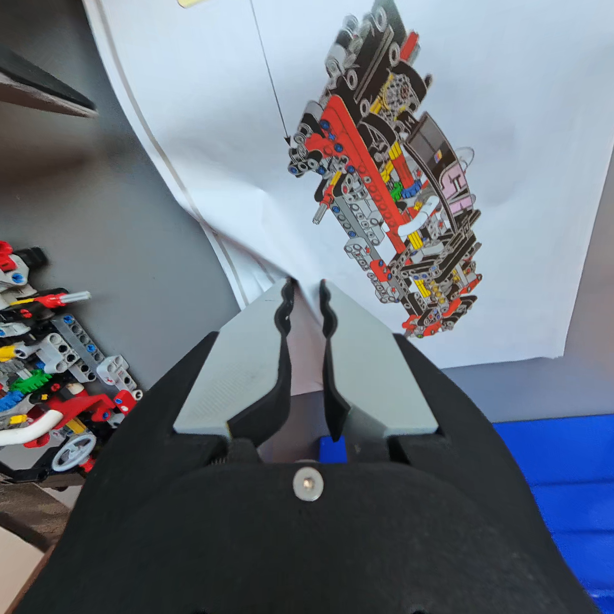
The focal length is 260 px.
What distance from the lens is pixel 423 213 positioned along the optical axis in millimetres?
132

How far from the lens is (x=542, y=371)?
188 millimetres

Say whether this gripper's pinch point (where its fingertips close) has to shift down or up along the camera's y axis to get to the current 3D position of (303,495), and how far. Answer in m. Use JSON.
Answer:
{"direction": "down", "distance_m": 0.051}

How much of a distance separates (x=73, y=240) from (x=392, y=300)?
188 mm

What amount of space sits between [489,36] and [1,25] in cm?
19.0

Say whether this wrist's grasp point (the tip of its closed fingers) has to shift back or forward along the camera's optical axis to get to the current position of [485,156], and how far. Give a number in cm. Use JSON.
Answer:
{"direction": "back", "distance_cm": 3.5}

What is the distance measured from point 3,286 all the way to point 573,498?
1.157ft

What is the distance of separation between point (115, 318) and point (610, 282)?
308 mm

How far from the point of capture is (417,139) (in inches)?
4.54

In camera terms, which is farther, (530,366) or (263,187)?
(530,366)

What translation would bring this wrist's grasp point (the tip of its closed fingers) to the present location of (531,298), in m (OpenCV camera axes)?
(0.135, 0.009, 0.002)

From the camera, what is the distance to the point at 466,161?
0.392ft

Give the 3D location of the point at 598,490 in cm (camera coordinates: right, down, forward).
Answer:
(18.3, 11.5, 16.2)

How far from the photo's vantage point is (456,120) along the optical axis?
112 millimetres

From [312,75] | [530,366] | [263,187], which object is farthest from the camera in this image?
[530,366]

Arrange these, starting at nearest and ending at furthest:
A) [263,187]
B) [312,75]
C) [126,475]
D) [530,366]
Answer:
1. [126,475]
2. [312,75]
3. [263,187]
4. [530,366]

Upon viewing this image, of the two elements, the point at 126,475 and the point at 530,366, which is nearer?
the point at 126,475

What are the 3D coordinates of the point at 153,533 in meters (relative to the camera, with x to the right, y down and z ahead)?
(-0.026, 0.038, 0.043)

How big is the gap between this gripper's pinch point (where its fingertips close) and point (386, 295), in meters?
0.050

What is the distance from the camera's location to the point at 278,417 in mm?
72

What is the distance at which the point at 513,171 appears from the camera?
12.1 cm

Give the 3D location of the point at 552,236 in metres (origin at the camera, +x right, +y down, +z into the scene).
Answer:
(0.130, -0.037, 0.136)

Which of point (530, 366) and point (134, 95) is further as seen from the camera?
point (530, 366)

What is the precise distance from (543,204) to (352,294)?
0.341 ft

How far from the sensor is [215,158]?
0.120 m

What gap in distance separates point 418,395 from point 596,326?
0.183m

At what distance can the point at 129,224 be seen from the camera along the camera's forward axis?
5.55 inches
